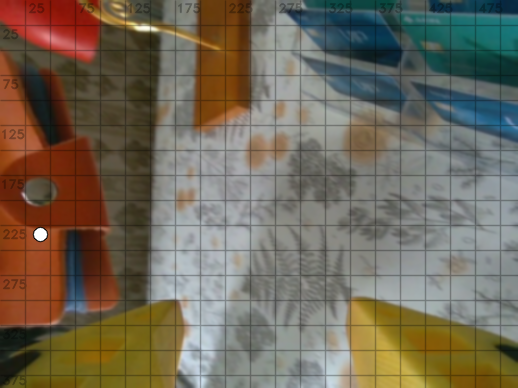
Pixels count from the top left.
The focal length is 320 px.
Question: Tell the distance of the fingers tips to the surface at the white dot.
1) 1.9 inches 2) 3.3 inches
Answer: 2) 3.3 inches

